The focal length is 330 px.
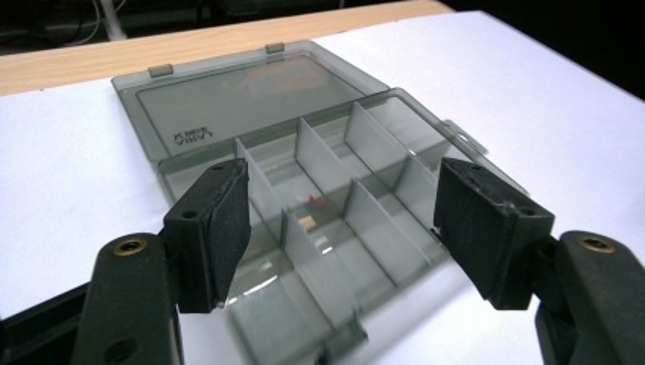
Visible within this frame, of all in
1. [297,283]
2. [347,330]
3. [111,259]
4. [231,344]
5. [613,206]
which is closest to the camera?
[111,259]

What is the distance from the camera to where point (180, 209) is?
0.076m

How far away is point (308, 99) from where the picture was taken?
29.7cm

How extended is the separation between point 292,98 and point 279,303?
0.183m

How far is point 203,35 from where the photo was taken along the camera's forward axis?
1.245 ft

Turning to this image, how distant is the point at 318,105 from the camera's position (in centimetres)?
29.4

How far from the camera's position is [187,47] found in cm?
36.0

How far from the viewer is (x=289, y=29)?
410mm

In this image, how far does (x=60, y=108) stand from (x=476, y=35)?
1.610ft

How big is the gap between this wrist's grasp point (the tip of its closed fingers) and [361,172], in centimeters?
15.0

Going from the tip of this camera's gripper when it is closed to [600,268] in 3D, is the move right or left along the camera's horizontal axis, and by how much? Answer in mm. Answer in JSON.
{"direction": "right", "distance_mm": 42}

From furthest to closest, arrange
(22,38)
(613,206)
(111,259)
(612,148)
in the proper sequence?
(22,38) → (612,148) → (613,206) → (111,259)

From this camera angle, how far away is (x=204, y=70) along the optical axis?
0.999 feet

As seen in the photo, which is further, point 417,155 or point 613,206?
point 613,206

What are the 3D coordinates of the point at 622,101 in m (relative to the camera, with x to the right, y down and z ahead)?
(0.376, -0.102, 0.411)

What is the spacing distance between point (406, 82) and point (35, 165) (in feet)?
1.064

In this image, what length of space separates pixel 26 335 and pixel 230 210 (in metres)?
0.045

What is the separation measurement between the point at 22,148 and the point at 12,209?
0.177 feet

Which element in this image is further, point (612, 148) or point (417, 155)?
point (612, 148)

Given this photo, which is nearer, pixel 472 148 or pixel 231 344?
pixel 231 344

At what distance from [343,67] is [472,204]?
274mm

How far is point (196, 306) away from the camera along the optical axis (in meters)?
0.076

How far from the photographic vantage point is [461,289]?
209 mm

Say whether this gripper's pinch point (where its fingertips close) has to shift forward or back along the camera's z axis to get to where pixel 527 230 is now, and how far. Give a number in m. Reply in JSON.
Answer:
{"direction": "back", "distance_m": 0.039}

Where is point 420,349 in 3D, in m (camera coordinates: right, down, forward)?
(0.054, 0.093, 0.183)

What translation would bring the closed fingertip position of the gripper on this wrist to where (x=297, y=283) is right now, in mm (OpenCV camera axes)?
(-25, 57, 82)

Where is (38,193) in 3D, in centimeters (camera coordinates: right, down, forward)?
(-18.0, 0.7, 20.7)
